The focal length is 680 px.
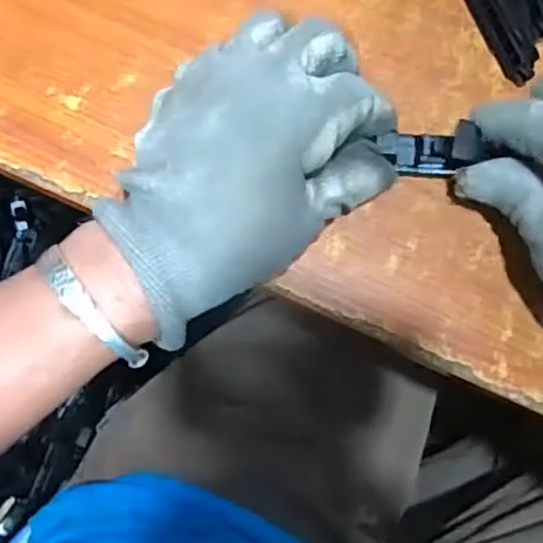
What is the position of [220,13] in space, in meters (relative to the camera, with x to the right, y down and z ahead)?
(-0.026, -0.129, 0.332)

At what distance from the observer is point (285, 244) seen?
0.902 feet

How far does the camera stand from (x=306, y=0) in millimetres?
331

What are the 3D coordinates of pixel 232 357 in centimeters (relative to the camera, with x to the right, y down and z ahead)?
(-2.4, 5.1, 41.2)

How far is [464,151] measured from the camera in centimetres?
30.1

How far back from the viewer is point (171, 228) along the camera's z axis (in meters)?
0.260

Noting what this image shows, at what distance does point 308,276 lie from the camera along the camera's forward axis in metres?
0.317

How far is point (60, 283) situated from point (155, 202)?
0.160 feet

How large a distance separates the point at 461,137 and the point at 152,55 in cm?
15.2

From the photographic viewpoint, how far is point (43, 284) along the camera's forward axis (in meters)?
0.266

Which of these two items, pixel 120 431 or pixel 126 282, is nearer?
pixel 126 282

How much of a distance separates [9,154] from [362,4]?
187 mm

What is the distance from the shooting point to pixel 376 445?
436 millimetres

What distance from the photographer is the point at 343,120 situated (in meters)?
0.266

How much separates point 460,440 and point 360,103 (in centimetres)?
45.0

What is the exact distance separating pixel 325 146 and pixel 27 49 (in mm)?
165

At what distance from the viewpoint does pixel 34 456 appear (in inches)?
27.79

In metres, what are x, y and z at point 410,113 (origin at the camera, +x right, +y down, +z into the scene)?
(0.066, -0.076, 0.326)

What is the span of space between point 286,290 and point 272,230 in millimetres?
57
